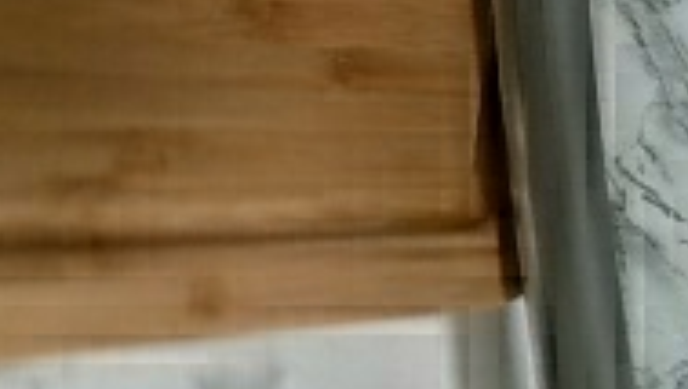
Point x=416, y=347 appears at a camera distance of 0.226 m.
Point x=169, y=27 lies at roughly 0.172 m from the camera.
For point x=125, y=183 versus point x=409, y=292, closer to the camera is point x=125, y=183.
Between point x=467, y=59 and point x=92, y=150, the more distant from the lens is point x=467, y=59.
From the lens, point x=504, y=59 is about 0.208 m away.
The real-world distance between point x=416, y=347 and point x=409, y=292 is approximately 0.029 m.
